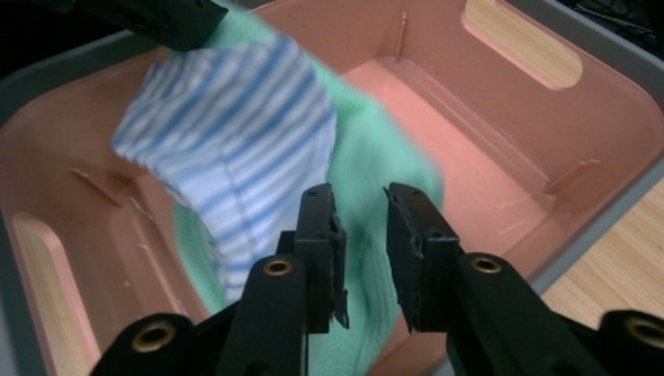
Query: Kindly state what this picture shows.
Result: The picture shows a black gripper positioned over a pink bin containing a striped cloth and a green cloth.
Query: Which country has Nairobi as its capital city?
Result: Nairobi is the capital city of Kenya.
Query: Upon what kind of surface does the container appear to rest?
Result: It appears to rest on a light wood-grain surface.
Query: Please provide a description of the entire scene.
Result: A pink plastic bin with cut-out handles holds a pale green cloth and a blue-and-white striped cloth. Black gripper fingers extend into view from the bottom of the picture, and another dark mechanical part is visible at the upper left. Light wood-grain shows beside the bin and through its handle openings.
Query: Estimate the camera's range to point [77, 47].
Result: Roughly 15.6 centimetres
